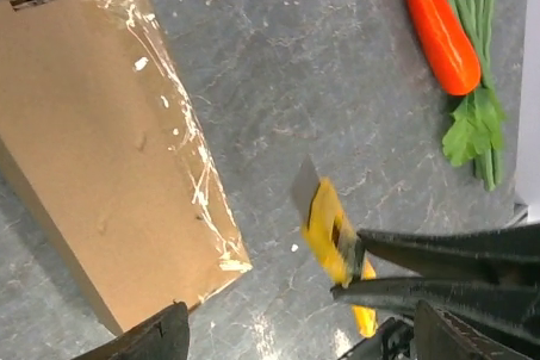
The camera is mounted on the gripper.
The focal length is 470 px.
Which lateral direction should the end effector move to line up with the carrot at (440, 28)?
right

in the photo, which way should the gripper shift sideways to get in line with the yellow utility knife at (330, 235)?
right

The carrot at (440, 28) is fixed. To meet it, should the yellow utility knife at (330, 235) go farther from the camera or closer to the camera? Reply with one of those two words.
farther

